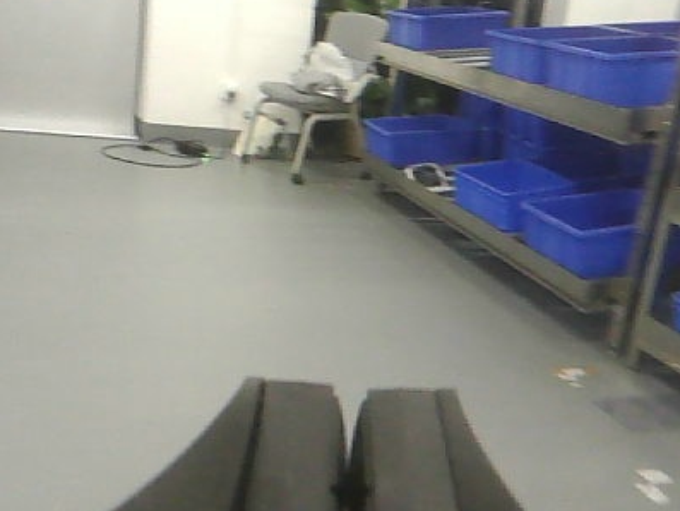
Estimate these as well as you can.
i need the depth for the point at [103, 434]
Somewhere near 1.89 metres.
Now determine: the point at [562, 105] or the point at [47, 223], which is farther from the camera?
That's the point at [47, 223].
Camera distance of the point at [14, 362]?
It's roughly 2.11 metres from the lens.
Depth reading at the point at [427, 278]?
2.98 metres from the camera.
